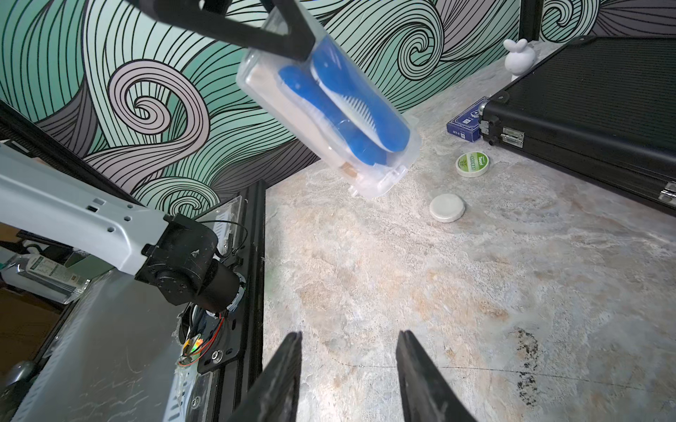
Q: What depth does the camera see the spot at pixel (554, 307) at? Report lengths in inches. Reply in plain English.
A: Close to 9.1 inches.
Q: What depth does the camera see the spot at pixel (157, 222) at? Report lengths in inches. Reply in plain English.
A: Close to 12.0 inches.
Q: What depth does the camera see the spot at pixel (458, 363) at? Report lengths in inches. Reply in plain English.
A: Close to 9.2 inches.
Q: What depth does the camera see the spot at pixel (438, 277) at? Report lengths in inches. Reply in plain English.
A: Close to 11.6 inches.
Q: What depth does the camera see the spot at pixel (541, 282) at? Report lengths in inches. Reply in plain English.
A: Close to 9.8 inches.
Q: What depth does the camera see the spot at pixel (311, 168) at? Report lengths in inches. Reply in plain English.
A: Close to 22.7 inches.
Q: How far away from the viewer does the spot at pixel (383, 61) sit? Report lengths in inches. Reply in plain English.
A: Around 21.4 inches.
